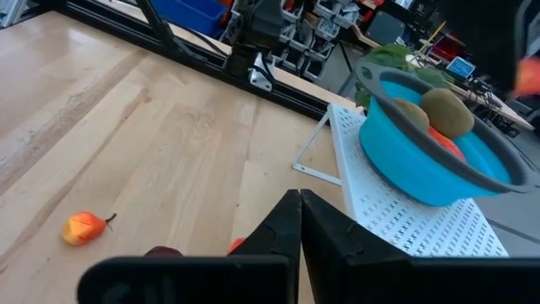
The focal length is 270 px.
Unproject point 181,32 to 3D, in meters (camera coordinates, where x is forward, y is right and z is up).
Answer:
(0.661, -0.218, 0.295)

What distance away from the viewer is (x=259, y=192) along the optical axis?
41.1cm

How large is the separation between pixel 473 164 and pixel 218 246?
33.6 centimetres

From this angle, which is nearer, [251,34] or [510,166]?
[510,166]

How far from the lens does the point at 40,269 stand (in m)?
0.240

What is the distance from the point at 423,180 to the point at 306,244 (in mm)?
233

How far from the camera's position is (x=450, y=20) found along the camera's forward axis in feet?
0.691

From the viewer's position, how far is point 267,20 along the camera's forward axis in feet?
1.662

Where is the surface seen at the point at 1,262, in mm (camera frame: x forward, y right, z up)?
(233, -232, -93)

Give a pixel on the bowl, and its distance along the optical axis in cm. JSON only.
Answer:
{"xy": [430, 152], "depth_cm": 24.4}

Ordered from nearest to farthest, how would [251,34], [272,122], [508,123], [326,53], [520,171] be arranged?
1. [520,171]
2. [251,34]
3. [272,122]
4. [326,53]
5. [508,123]

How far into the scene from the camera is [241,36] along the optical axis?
1.740 ft

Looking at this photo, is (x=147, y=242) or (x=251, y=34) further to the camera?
(x=251, y=34)

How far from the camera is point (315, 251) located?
0.079 metres

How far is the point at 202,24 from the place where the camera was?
200.6 centimetres

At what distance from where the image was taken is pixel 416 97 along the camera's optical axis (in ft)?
1.239

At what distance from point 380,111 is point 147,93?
14.72 inches

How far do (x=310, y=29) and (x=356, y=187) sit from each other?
2.090m
